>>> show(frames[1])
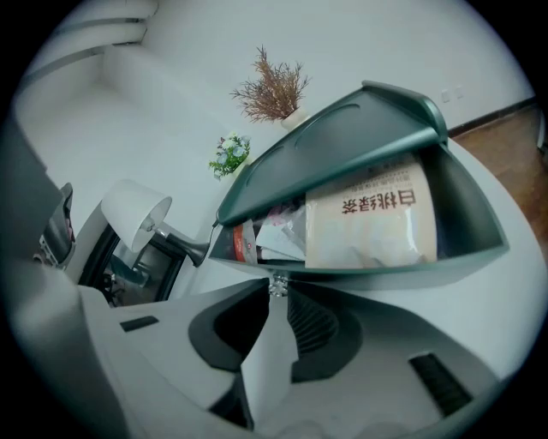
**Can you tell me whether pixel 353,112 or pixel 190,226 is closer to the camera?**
pixel 353,112

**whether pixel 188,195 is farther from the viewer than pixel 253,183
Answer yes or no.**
yes

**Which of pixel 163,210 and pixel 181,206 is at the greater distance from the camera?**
pixel 181,206

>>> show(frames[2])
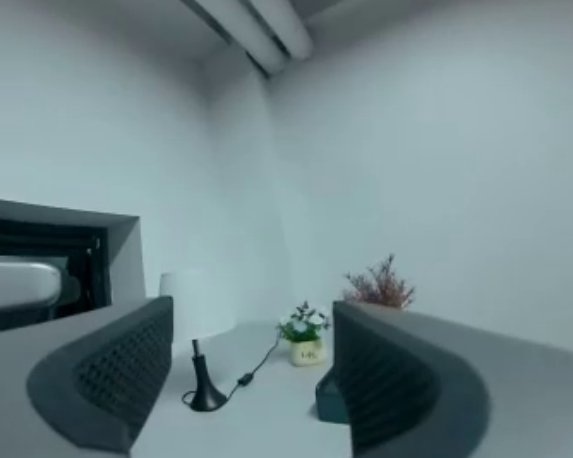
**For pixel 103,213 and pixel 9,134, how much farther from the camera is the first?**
0.33 m

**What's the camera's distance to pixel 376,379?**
0.08 m

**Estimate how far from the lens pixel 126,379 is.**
0.07 m

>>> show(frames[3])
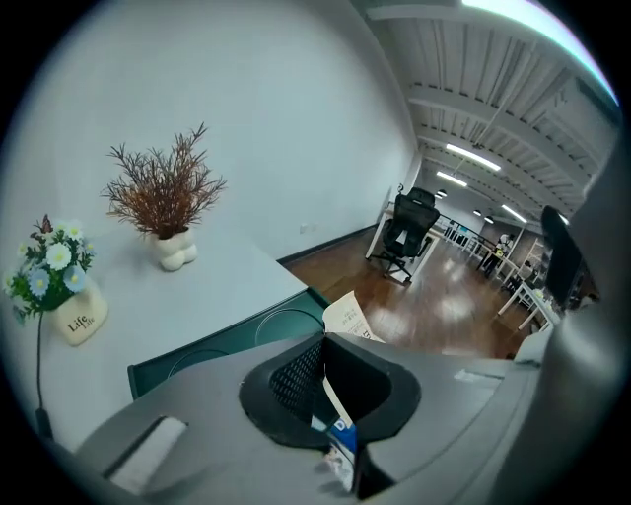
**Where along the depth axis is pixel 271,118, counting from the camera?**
0.69 m

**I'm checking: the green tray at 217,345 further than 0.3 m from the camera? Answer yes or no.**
no

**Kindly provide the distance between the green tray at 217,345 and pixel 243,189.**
0.94 m

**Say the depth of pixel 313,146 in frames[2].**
1.51 m

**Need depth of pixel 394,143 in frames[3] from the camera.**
2.02 m

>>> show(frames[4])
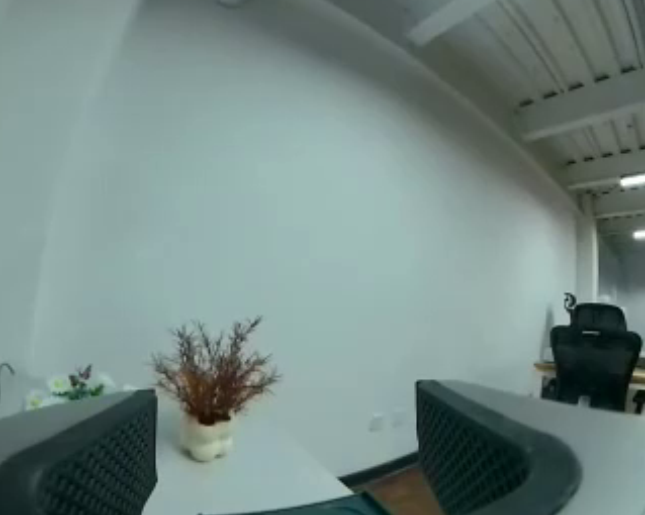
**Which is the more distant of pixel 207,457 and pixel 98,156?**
pixel 98,156

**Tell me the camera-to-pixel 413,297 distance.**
1.68 m

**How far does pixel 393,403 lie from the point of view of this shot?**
1.61 m

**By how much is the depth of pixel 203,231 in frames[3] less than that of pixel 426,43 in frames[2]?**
0.76 m

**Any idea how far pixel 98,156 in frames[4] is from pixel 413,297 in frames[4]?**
1.63 m

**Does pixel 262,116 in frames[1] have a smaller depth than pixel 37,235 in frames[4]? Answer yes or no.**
yes

